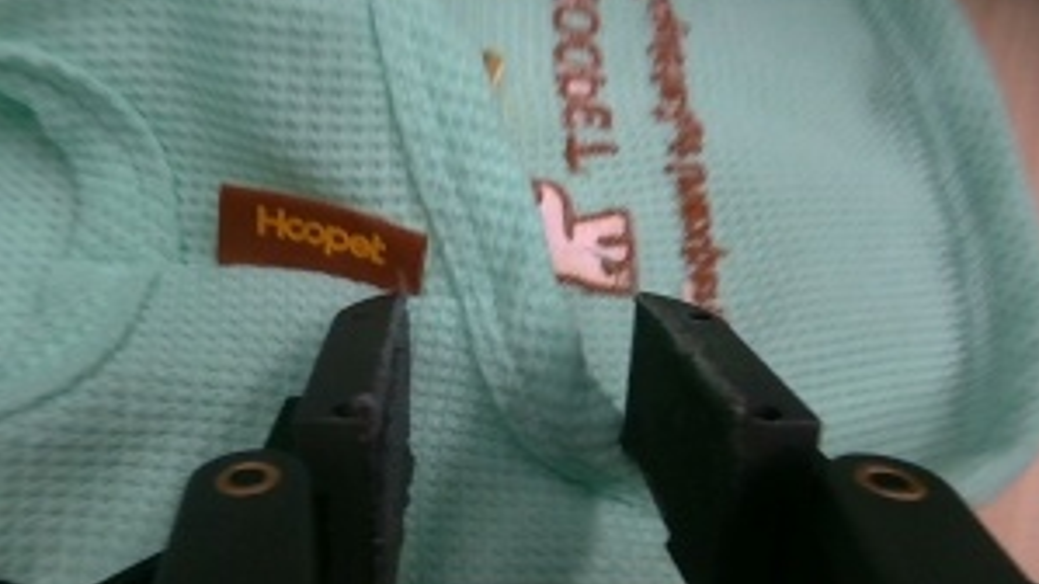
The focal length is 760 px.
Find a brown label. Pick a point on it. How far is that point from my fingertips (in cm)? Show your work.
Where the fingertips would meet: pixel (519, 359), depth ~ 11.4 cm
Brown label: pixel (321, 224), depth ~ 10.0 cm
Ahead = object depth - fingertip depth = 10.0 - 11.4 = -1.4 cm
Right of the fingertips ~ -2.7 cm
Down from the fingertips ~ -1.9 cm
Total distance = sqrt(ahead**2 + right**2 + down**2) = sqrt((-1.4)**2 + (-2.7)**2 + (-1.9)**2) = 3.6 cm
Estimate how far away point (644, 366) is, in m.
0.094
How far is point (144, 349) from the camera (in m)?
0.092
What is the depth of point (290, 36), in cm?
10.0
